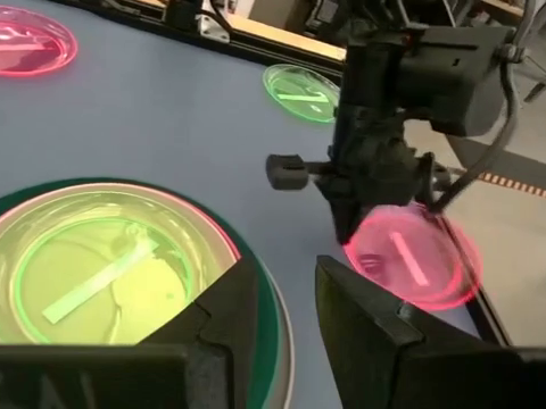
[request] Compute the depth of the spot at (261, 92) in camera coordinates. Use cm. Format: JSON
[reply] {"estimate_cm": 56.6}
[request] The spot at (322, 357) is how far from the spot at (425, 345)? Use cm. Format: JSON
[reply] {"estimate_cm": 28.3}
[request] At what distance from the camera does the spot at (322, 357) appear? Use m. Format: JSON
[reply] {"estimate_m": 0.319}
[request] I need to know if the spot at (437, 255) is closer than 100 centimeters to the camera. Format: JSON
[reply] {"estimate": true}
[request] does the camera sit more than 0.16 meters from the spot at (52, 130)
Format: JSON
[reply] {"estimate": true}
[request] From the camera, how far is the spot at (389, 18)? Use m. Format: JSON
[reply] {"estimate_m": 0.290}
